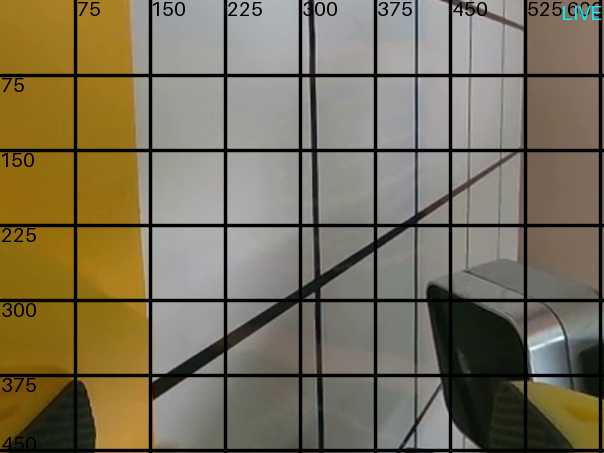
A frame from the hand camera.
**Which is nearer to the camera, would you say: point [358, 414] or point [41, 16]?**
point [41, 16]

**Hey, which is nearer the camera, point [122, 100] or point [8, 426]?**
point [8, 426]

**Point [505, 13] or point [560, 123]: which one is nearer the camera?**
point [505, 13]

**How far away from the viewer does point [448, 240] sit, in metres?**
0.336

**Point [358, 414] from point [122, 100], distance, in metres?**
0.168

